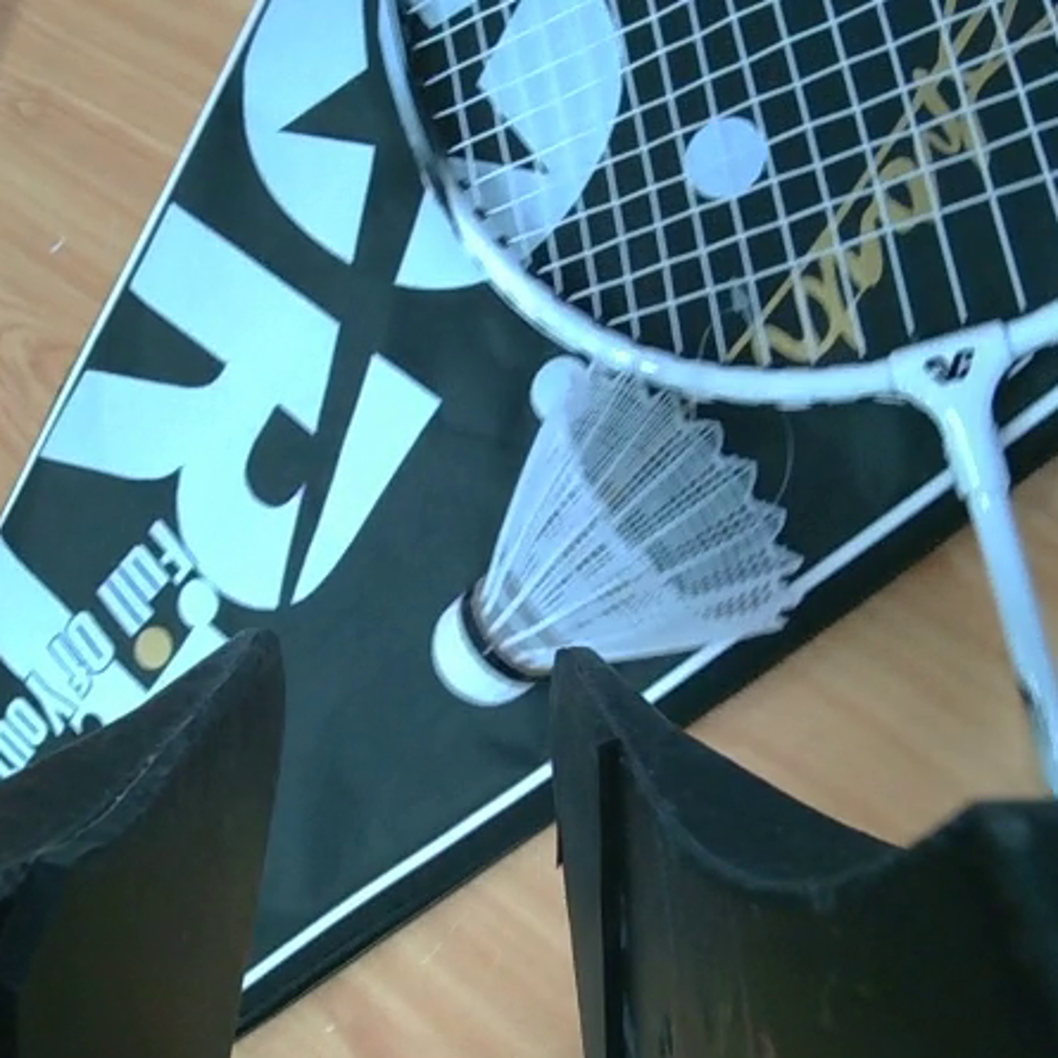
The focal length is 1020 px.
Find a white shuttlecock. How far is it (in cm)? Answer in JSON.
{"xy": [643, 567], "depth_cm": 19.1}
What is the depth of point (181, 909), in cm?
9.6
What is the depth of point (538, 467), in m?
0.202
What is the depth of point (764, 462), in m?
0.221
